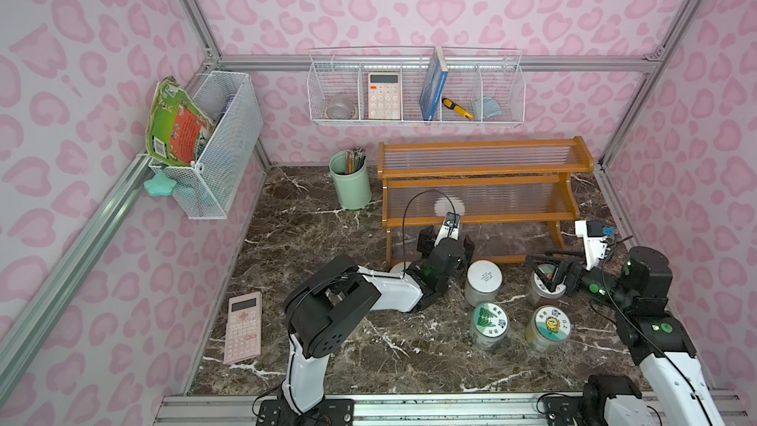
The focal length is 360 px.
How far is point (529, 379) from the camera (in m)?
0.80
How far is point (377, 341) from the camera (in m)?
0.85
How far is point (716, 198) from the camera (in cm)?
83.4
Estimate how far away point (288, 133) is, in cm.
117.8
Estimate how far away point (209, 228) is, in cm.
97.8
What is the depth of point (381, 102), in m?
0.96
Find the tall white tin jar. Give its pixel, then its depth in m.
(484, 278), 0.850 m
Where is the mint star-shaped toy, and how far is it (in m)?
(161, 183), 0.641 m
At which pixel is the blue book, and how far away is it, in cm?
(434, 89), 89.7 cm
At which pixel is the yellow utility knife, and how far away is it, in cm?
(445, 101), 100.1 cm
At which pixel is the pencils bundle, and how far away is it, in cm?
(355, 156), 101.2 cm
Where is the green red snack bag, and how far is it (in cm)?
(177, 124), 74.8 cm
